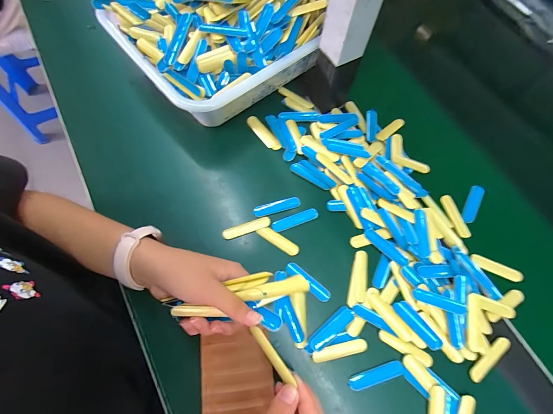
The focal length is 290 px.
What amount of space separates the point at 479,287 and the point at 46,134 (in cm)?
147.9

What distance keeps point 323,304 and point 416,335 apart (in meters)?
0.112

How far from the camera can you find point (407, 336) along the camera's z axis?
0.332 m

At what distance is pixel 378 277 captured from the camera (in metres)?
0.355

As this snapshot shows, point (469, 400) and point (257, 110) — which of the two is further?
point (257, 110)

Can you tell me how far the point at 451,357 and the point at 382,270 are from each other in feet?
0.386

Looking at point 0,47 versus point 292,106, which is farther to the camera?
point 0,47

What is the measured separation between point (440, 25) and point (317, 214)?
2.152 feet

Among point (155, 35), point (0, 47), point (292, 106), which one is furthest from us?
point (0, 47)

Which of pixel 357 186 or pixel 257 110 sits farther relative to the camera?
pixel 257 110

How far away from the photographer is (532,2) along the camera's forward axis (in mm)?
556

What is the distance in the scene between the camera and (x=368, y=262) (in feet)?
1.193

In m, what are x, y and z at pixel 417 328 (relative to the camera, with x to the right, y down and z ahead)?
(0.165, 0.143, 0.335)

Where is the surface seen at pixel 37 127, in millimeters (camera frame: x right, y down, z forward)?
(-932, -312, 1113)

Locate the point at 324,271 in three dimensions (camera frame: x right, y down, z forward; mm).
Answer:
(61, 81, 360)

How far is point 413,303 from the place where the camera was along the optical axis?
343mm

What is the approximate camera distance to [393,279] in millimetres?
354

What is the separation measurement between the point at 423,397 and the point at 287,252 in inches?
8.49

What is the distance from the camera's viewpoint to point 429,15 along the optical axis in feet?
2.311

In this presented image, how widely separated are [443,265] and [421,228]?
0.051 m

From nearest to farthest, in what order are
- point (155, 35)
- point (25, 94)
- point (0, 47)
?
point (155, 35) < point (0, 47) < point (25, 94)

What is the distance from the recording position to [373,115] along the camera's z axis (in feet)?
1.467

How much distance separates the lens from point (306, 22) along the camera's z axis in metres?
0.389
